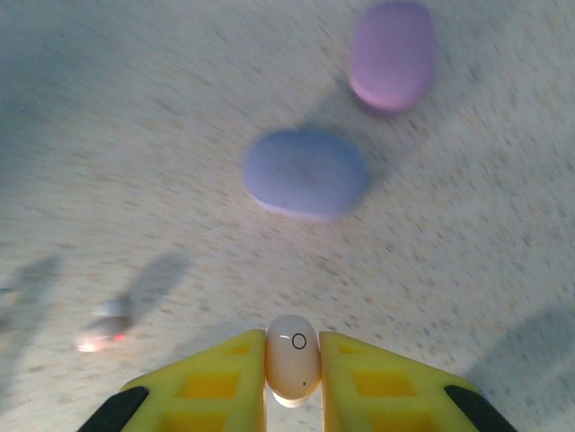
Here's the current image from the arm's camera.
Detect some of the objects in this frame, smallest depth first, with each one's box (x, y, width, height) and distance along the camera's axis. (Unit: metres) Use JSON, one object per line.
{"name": "purple soap bar", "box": [243, 130, 125, 91], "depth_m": 0.162}
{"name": "purple soap bar", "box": [349, 2, 87, 110], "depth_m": 0.170}

